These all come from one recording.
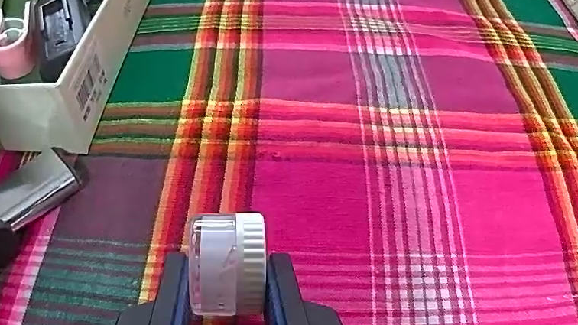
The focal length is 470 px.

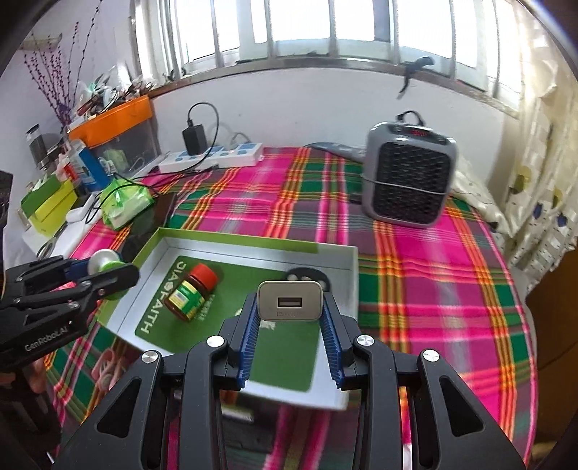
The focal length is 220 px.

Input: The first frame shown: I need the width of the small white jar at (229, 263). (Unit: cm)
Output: 2 centimetres
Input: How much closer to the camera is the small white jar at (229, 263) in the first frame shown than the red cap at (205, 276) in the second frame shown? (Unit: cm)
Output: 10 centimetres
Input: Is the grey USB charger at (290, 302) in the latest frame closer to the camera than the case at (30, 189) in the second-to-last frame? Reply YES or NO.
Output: YES
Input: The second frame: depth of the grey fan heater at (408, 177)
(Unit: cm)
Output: 22 centimetres
